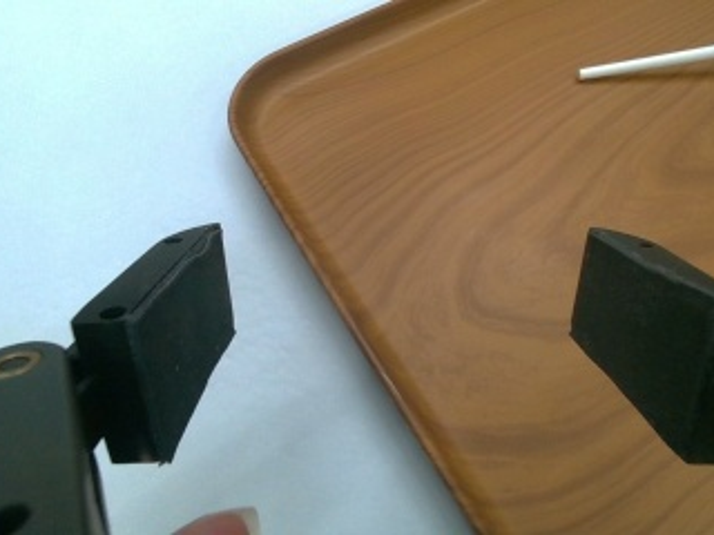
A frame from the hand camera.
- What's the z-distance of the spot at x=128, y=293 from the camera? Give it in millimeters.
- 78 millimeters
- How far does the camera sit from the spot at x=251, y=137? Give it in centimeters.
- 18.7 centimeters
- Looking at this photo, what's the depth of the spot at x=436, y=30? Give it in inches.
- 8.3 inches
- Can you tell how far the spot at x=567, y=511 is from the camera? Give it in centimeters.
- 12.9 centimeters
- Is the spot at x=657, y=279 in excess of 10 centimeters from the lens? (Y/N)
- N
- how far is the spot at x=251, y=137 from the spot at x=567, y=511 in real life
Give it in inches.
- 6.4 inches
